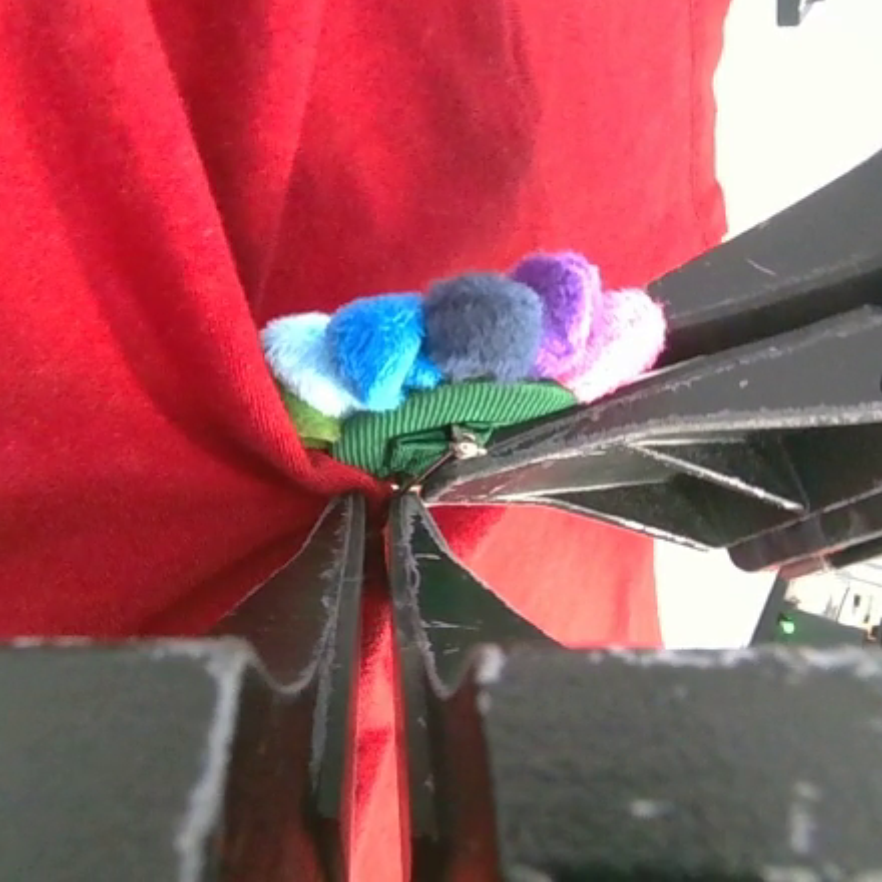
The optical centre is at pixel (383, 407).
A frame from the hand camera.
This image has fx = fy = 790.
Give the brooch's location relative to the fingertip point as (x, y, z) in m; axes follow the camera with x right, y up, z backward.
(0.013, 0.029, 0.035)
